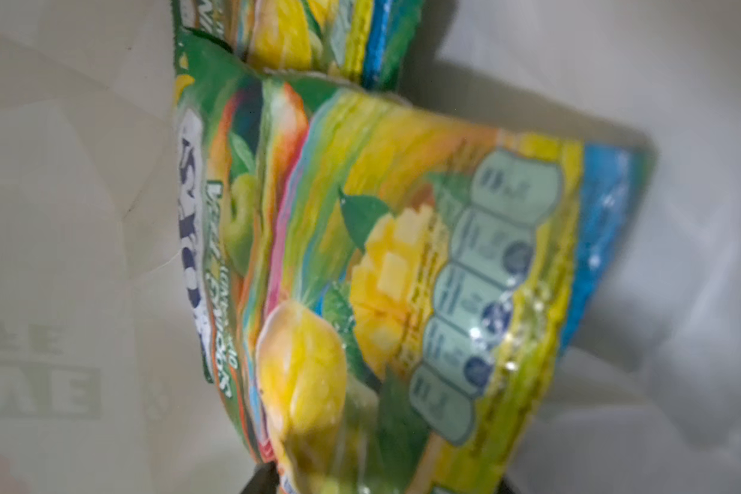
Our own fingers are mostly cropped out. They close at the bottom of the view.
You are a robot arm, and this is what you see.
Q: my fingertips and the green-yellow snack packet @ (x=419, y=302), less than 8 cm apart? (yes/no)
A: yes
